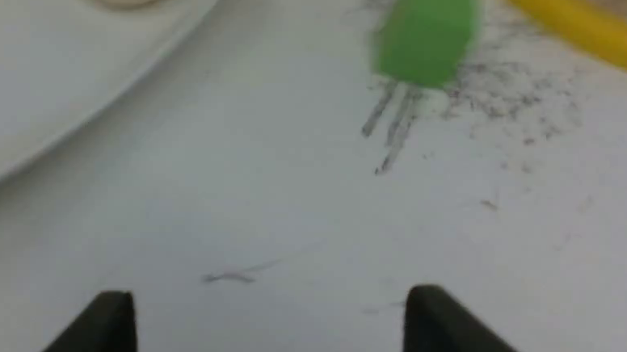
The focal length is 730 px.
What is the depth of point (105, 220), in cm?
25.2
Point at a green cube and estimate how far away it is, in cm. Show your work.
Location: (427, 35)
Edges: (389, 15), (466, 50)
Apparent size = √((466 − 389)² + (50 − 15)²) = 85 px
Real size ≈ 3.8 cm
Distance from the camera = focal length × real size ÷ apparent size = 730 × 3.8 ÷ 85 = 32.6 cm
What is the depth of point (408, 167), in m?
0.308
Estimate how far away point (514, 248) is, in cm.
29.1
